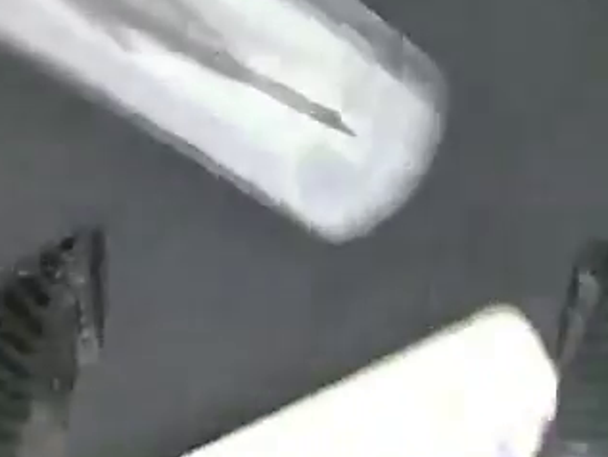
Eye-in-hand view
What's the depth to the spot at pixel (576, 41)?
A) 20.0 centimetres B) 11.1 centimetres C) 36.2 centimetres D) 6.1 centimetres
A) 20.0 centimetres
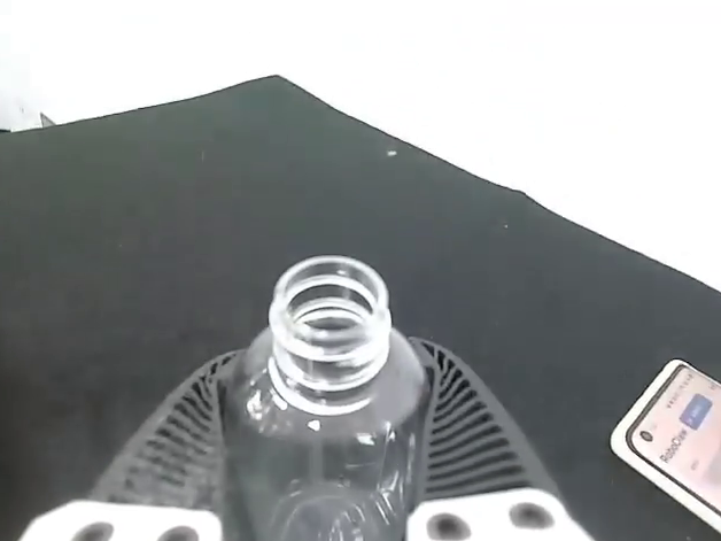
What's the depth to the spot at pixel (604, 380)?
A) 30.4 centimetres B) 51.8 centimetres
A) 30.4 centimetres
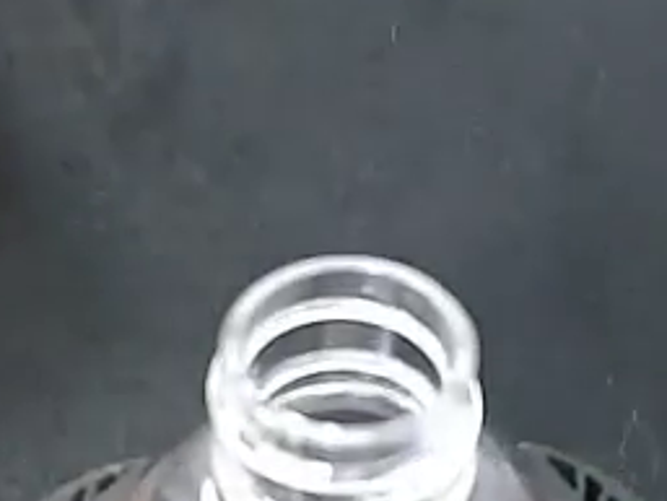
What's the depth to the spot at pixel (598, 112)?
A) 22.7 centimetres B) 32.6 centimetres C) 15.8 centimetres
A) 22.7 centimetres
